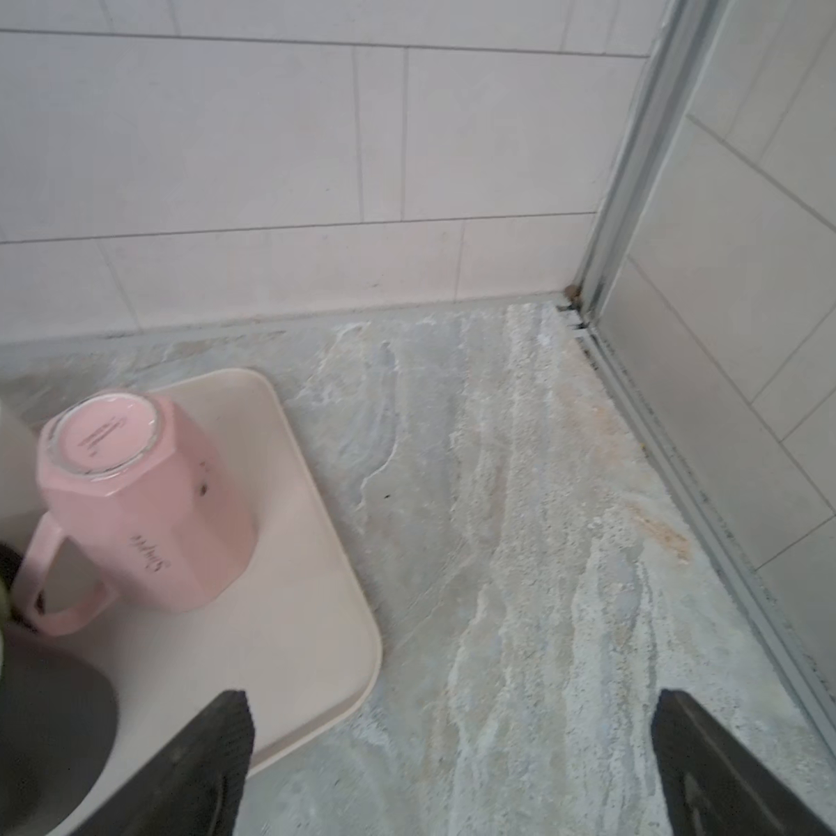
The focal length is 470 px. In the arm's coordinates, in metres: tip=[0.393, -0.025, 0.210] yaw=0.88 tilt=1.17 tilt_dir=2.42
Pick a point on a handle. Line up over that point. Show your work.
Handle: pixel (61, 622)
Spot straight below the gripper: (422, 810)
Gap right in the picture ≈ -0.203 m
Gap up in the picture ≈ 0.072 m
Picture right, in the arm's axes = (cos(yaw), sin(yaw)) = (cos(0.88), sin(0.88)) = (0.637, 0.771)
Picture up, in the arm's axes = (-sin(yaw), cos(yaw)) = (-0.771, 0.637)
Move = gap right × picture right + gap up × picture up = -0.203 × (0.637, 0.771) + 0.072 × (-0.771, 0.637) = (-0.185, -0.111) m
Target = tip + move = (0.393, -0.025) + (-0.185, -0.111) = (0.208, -0.136) m
Length of the move = √((-0.185)² + (-0.111)²) = 0.216 m
Lined up before moving (within 0.02 m)? 0.216 ≥ 0.02, so no
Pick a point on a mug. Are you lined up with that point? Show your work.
Mug: pixel (140, 492)
Spot straight below the gripper: (422, 810)
Gap right in the picture ≈ -0.142 m
Gap up in the picture ≈ 0.102 m
Picture right, in the arm's axes = (cos(yaw), sin(yaw)) = (cos(0.88), sin(0.88)) = (0.637, 0.771)
Picture up, in the arm's axes = (-sin(yaw), cos(yaw)) = (-0.771, 0.637)
Move = gap right × picture right + gap up × picture up = -0.142 × (0.637, 0.771) + 0.102 × (-0.771, 0.637) = (-0.169, -0.045) m
Target = tip + move = (0.393, -0.025) + (-0.169, -0.045) = (0.224, -0.070) m
Length of the move = √((-0.169)² + (-0.045)²) = 0.175 m
Lined up (within 0.02 m)? 0.175 ≥ 0.02, so no
